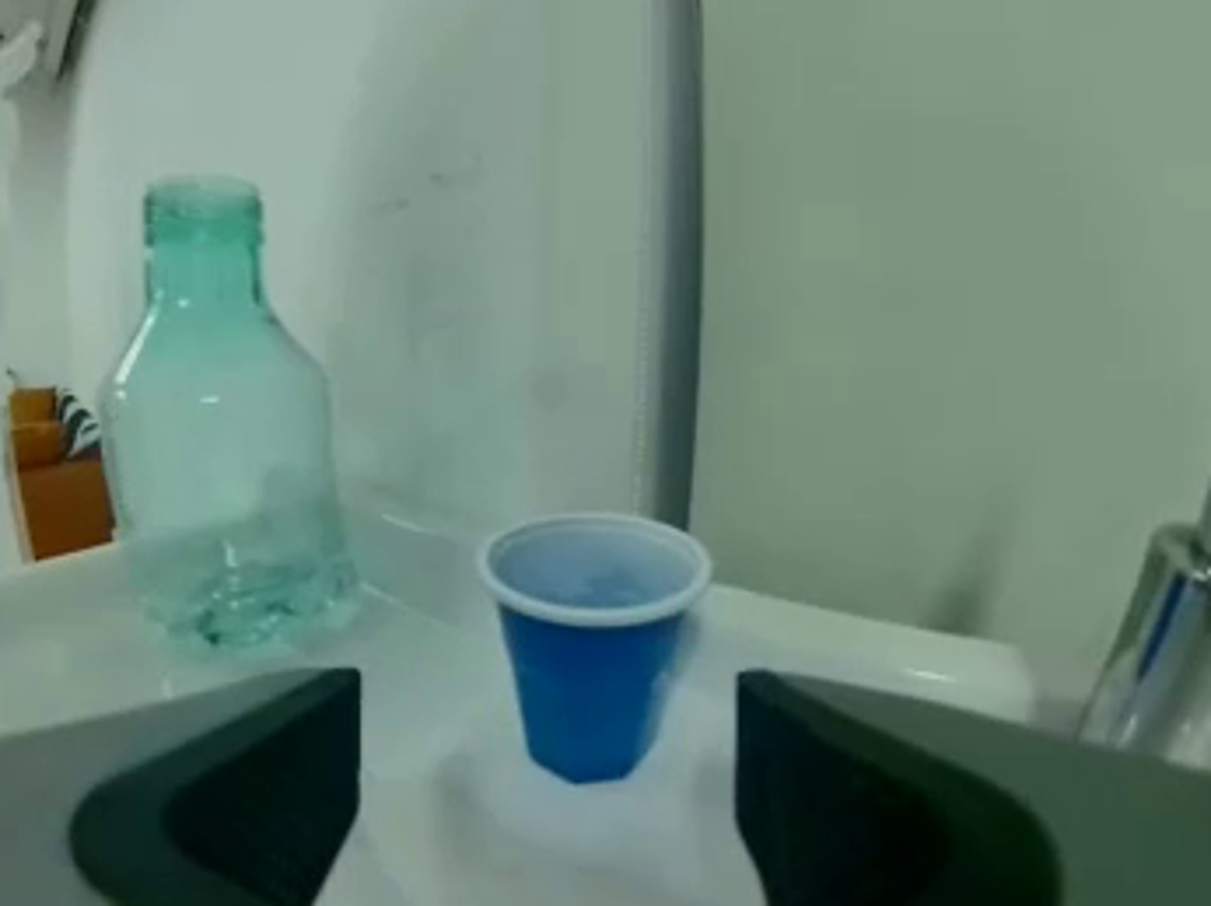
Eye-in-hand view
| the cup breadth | 5.7 cm. |
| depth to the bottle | 22.9 cm. |
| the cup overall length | 8.8 cm. |
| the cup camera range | 14.2 cm. |
